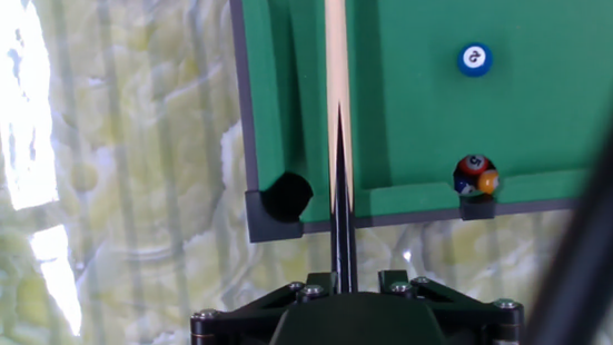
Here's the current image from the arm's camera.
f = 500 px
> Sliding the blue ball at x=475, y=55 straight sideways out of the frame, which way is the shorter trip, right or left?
right
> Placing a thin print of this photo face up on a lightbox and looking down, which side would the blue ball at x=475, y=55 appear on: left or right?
right
